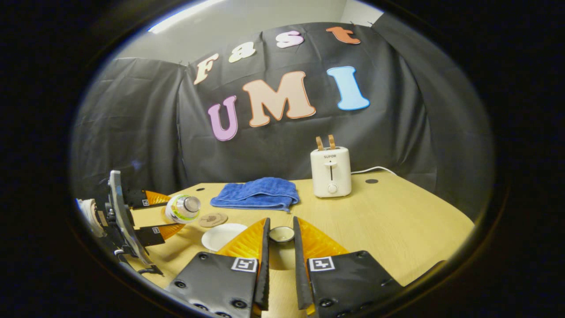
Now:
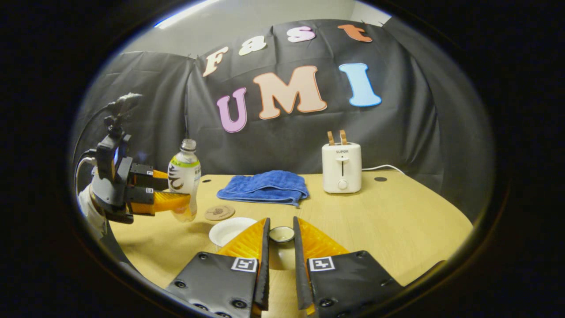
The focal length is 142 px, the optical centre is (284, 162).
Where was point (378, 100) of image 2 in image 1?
[367, 102]
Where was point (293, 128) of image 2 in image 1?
[283, 135]
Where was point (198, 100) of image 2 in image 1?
[189, 109]
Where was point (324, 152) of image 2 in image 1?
[312, 158]
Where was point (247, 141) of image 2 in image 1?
[238, 149]
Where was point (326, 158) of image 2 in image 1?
[315, 164]
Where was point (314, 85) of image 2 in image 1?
[302, 90]
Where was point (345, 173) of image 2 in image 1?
[334, 177]
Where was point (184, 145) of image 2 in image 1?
moved
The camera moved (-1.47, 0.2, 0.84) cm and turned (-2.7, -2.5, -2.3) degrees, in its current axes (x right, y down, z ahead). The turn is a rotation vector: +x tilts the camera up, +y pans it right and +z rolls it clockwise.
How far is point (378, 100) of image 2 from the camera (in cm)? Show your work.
Same point in image 1: (367, 102)
Lens distortion: too large to triangulate
Depth by eye ~ 53.8 cm
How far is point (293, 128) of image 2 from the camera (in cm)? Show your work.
Same point in image 1: (283, 135)
Lens distortion: small
Without the rotation = (283, 135) rotated by (2.7, 2.5, 2.3) degrees = (290, 128)
Disparity in x = 290 - 293 = -3 px, too small to triangulate
Depth by eye ~ 77.0 cm
